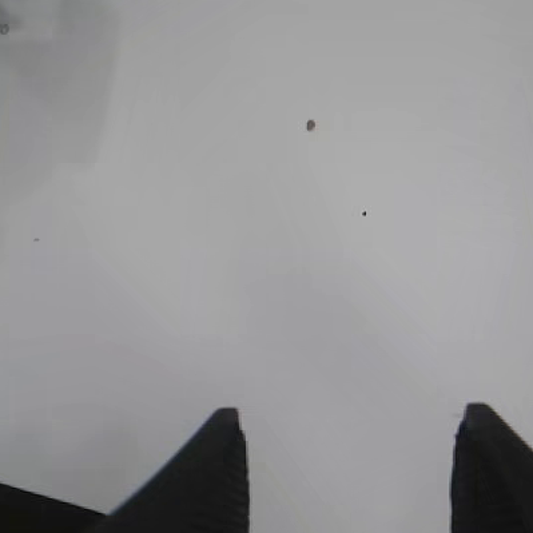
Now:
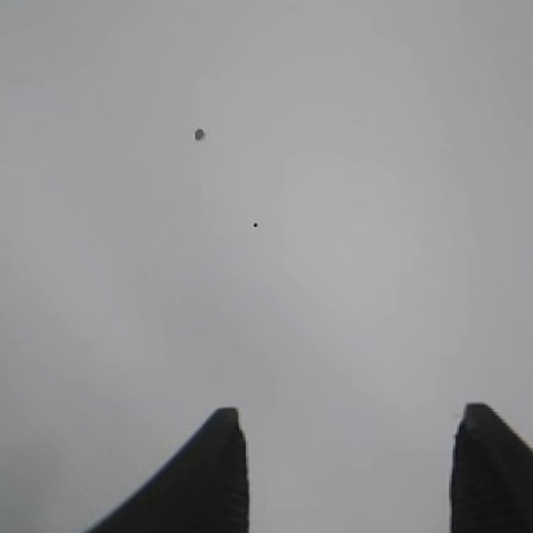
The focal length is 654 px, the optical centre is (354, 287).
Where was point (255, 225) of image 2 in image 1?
[364, 214]
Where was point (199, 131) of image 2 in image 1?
[310, 121]
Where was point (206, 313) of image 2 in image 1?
[316, 301]
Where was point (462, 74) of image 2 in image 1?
out of view
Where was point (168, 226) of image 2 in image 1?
[281, 216]
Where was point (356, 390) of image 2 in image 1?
[464, 380]
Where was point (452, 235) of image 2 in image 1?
out of view
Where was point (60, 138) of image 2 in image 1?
[181, 132]
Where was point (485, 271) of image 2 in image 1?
out of view
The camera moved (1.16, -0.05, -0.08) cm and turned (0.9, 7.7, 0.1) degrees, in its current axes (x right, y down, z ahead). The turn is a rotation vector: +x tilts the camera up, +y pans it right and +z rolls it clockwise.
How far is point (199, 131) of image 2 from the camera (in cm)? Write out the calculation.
Same point in image 1: (310, 121)
Lens distortion: small
Without the rotation = (310, 121) rotated by (-0.9, -7.7, -0.1) degrees = (220, 129)
Parallax in x = 220 − 199 = 21 px
Pixels from centre = 220 − 354 = -134 px
Depth = (focal length × move right − pixels from centre × move ahead) ÷ parallax = (654 × 1.16 − (-134) × (-0.08)) ÷ 21 = (758.64 − 10.72) ÷ 21 = 747.92 ÷ 21 = 35.6 cm
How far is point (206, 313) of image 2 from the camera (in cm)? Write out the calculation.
Same point in image 1: (316, 301)
Lens distortion: small
Without the rotation = (316, 301) rotated by (-0.9, -7.7, -0.1) degrees = (227, 312)
Parallax in x = 227 − 206 = 21 px
Pixels from centre = 227 − 354 = -127 px
Depth = (focal length × move right − pixels from centre × move ahead) ÷ parallax = (654 × 1.16 − (-127) × (-0.08)) ÷ 21 = (758.64 − 10.16) ÷ 21 = 748.48 ÷ 21 = 35.6 cm
